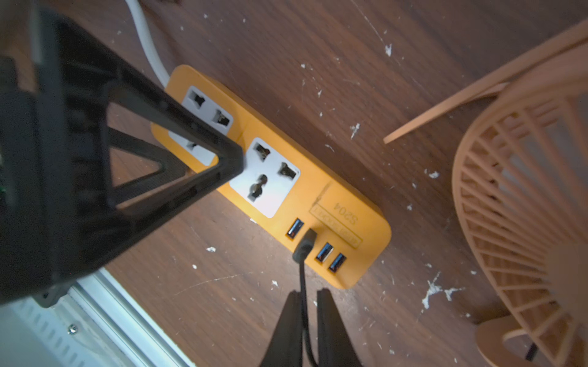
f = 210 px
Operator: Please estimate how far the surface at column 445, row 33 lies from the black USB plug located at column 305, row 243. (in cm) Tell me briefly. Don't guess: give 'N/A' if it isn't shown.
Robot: Roughly 14.2cm in a straight line.
